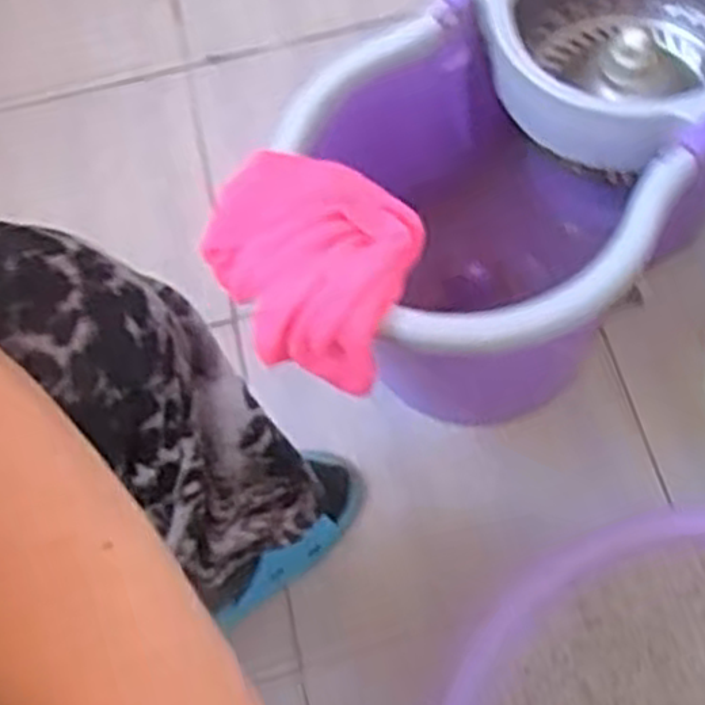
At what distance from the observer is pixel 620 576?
603mm

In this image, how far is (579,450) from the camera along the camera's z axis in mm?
743

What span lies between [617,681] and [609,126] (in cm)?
36.6

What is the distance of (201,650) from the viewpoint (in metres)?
0.25

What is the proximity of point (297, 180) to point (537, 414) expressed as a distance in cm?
29.8

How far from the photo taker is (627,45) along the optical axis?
27.51 inches

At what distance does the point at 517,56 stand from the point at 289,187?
0.620 ft

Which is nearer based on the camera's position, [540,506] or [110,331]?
[110,331]

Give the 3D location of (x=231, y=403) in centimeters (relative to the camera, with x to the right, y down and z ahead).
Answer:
(-5.1, 2.2, 43.6)

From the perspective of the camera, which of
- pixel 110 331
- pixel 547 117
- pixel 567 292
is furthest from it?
pixel 547 117

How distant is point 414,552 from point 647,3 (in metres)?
0.51

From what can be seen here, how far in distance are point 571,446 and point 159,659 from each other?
54.8cm

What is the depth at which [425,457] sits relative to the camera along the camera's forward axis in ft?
2.55

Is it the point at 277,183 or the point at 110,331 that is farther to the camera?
the point at 277,183

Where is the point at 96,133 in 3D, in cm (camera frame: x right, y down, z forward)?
(-25.3, -22.4, 101.1)

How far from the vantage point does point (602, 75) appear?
732mm

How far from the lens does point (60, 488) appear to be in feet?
0.83

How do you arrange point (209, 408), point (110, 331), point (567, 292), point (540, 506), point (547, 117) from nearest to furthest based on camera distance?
point (110, 331) → point (209, 408) → point (567, 292) → point (547, 117) → point (540, 506)

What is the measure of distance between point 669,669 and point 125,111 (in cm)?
75.3

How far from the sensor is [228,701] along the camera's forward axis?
0.25 metres

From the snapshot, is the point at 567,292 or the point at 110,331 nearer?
the point at 110,331

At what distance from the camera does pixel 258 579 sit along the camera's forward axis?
701 mm

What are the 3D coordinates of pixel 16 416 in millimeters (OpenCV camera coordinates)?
(-82, 16, 255)
